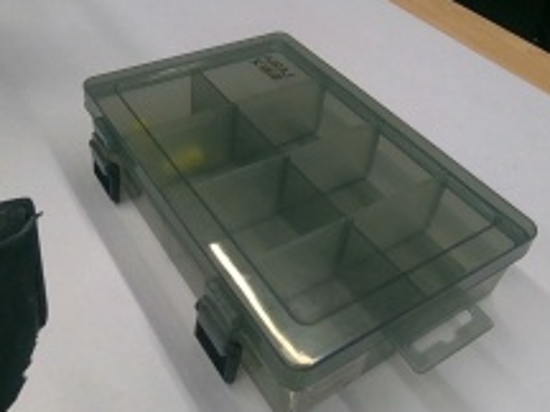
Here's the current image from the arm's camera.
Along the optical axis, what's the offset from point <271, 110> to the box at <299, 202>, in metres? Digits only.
-0.043
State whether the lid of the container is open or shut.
Shut
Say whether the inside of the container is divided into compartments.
Yes, it is divided
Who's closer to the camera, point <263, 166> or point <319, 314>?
point <319, 314>
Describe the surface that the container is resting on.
It is resting on a smooth, white or pale grey tabletop.
